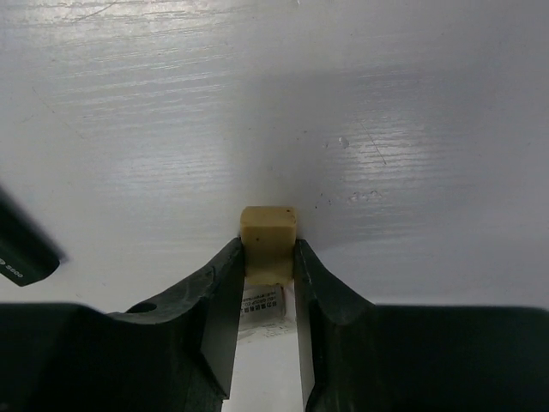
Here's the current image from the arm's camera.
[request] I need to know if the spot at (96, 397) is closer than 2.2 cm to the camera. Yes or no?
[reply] No
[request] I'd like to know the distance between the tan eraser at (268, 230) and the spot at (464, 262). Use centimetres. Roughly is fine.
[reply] Roughly 9 cm
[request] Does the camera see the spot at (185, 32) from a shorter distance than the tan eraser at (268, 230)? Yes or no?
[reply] Yes
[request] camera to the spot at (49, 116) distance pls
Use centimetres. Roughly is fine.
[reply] Roughly 12 cm
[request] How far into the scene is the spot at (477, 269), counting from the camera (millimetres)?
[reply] Roughly 151 mm
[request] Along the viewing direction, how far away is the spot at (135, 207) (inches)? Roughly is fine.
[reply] Roughly 5 in
